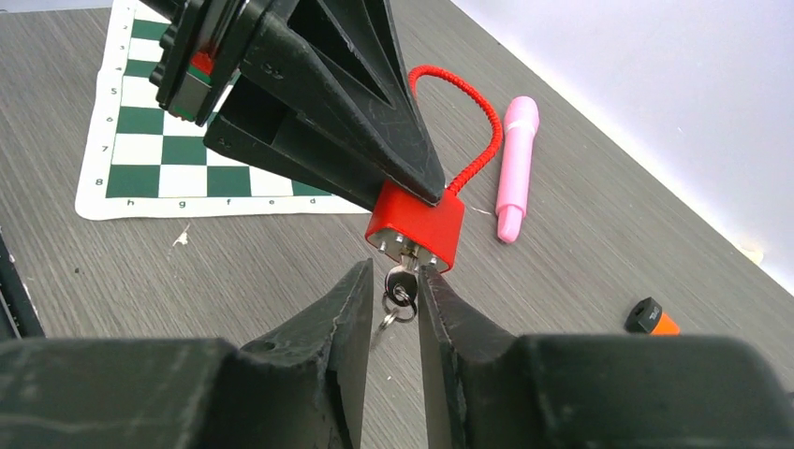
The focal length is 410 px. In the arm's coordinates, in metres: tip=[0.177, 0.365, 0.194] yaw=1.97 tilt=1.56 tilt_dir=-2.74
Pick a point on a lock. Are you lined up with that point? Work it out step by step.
Lock: pixel (415, 228)
Spot straight below the gripper: (390, 271)
Gap right in the picture ≈ 0.005 m
Gap up in the picture ≈ 0.012 m
Picture right, in the arm's axes = (cos(yaw), sin(yaw)) = (cos(1.97), sin(1.97)) = (-0.389, 0.921)
Picture up, in the arm's axes = (-sin(yaw), cos(yaw)) = (-0.921, -0.389)
Move = gap right × picture right + gap up × picture up = 0.005 × (-0.389, 0.921) + 0.012 × (-0.921, -0.389) = (-0.013, 0.000) m
New position = tip + move = (0.177, 0.365) + (-0.013, 0.000) = (0.164, 0.365) m
Length of the move = √((-0.013)² + 0.000²) = 0.013 m
Lined up (within 0.02 m)? 0.013 < 0.02, so yes
